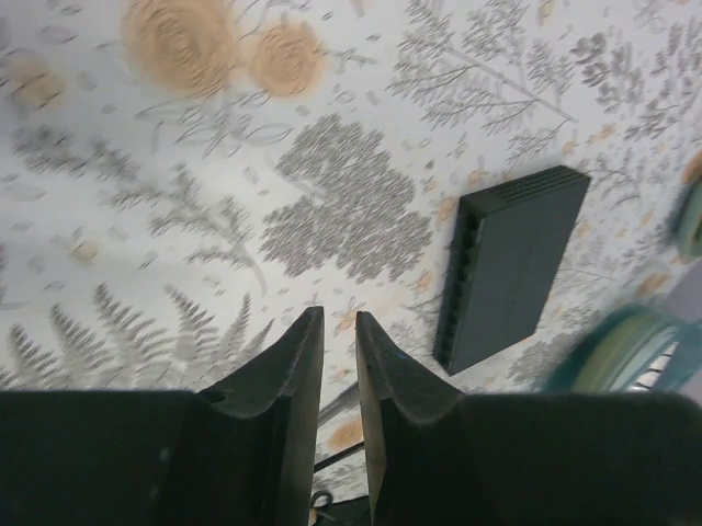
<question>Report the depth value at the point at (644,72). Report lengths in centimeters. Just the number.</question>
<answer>30.1</answer>
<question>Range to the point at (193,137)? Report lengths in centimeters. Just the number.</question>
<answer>17.5</answer>
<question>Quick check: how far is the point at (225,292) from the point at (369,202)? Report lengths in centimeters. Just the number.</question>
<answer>9.2</answer>
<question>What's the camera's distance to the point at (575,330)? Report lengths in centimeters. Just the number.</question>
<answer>51.4</answer>
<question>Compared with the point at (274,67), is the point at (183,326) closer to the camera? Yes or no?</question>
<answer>No.</answer>
